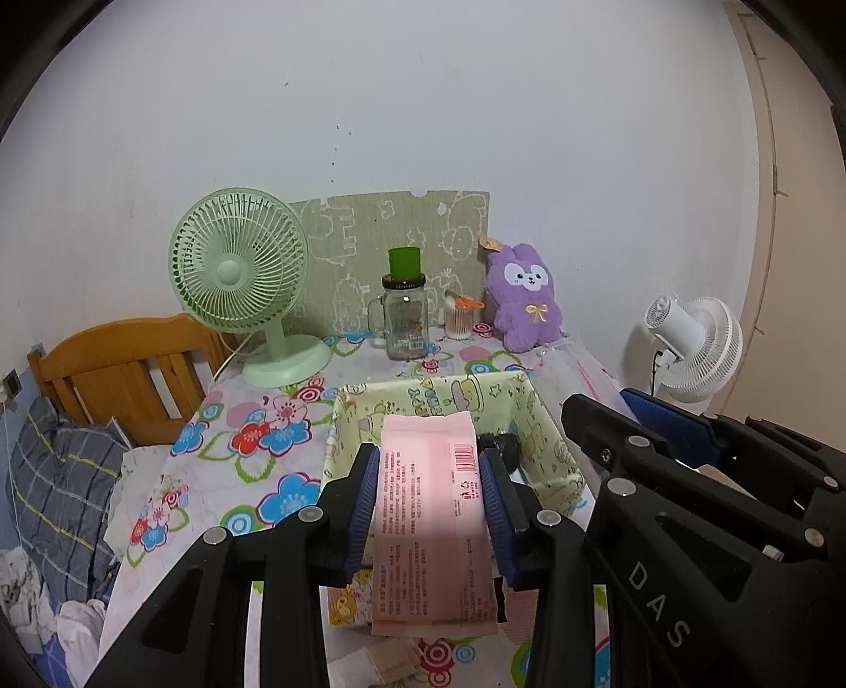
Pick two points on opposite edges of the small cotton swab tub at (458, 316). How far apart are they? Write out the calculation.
Real span ≈ 6.3 cm
Opposite edges: (445, 313), (476, 323)
Apparent span = √((476 - 445)² + (323 - 313)²) = 33 px
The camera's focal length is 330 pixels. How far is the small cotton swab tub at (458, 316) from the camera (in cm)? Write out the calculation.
Distance from the camera = focal length × real span / apparent span = 330 × 6.3 / 33 = 63.0 cm
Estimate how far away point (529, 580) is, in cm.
6.2
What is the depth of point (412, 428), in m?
0.13
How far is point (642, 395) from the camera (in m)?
0.12
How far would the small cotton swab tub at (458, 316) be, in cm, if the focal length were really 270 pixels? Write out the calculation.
Distance from the camera = focal length × real span / apparent span = 270 × 6.3 / 33 = 51.5 cm
